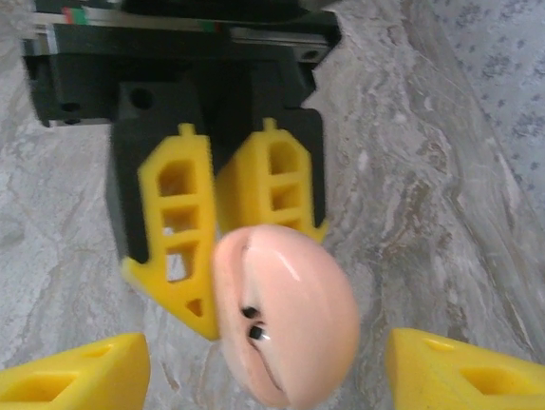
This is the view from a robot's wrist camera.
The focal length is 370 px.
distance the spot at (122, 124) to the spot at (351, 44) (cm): 54.4
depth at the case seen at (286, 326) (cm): 9.0
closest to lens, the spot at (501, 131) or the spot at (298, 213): spot at (298, 213)
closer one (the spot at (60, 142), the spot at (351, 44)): spot at (60, 142)
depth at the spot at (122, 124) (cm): 9.3
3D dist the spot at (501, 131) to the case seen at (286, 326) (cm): 63.8
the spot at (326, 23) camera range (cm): 12.9
